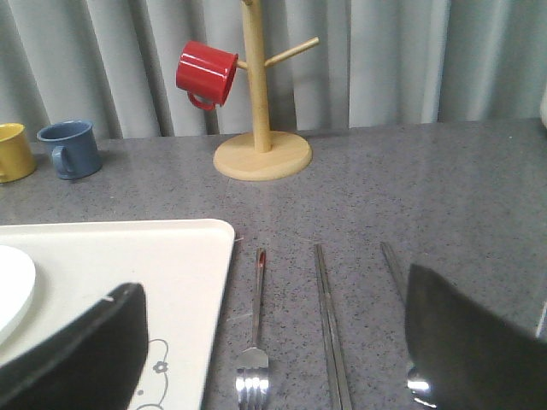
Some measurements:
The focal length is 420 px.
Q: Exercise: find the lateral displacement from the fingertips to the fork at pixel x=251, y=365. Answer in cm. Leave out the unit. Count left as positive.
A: +1.9
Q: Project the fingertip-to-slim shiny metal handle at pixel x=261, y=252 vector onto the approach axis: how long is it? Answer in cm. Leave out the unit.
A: 30.1
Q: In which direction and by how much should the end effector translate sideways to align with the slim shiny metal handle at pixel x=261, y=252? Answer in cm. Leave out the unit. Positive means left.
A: +1.6
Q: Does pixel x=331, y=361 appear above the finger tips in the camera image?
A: no
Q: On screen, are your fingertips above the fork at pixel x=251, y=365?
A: yes
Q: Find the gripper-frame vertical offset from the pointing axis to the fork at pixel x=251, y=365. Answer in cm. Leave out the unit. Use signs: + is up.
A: -17.2
